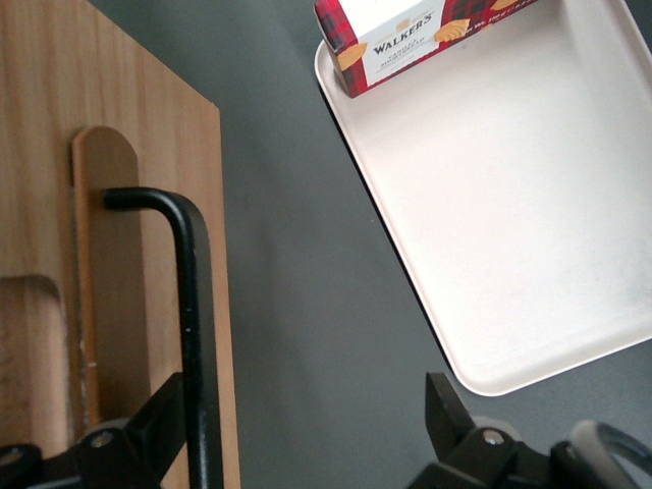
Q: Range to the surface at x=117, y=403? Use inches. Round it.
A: roughly 6 in
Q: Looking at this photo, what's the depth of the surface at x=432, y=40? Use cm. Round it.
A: roughly 34 cm
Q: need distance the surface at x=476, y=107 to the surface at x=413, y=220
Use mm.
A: roughly 122 mm
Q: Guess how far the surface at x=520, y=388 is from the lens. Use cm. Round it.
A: roughly 37 cm
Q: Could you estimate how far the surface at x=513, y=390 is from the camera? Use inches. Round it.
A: roughly 15 in
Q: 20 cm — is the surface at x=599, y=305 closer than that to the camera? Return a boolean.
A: false
